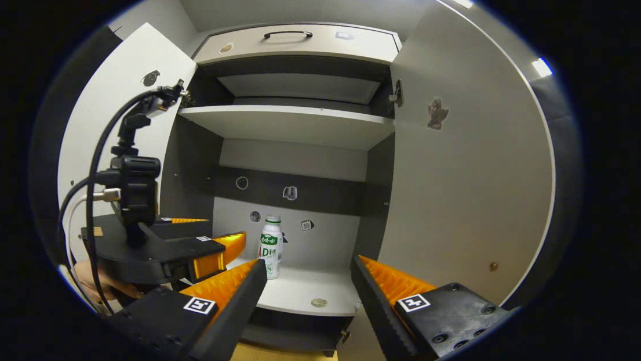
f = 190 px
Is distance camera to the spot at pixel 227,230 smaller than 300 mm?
no
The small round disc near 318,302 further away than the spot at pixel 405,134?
yes
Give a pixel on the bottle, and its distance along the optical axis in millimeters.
270,246, 429 mm
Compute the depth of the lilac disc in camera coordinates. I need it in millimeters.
I don't see the lilac disc anywhere in the frame.
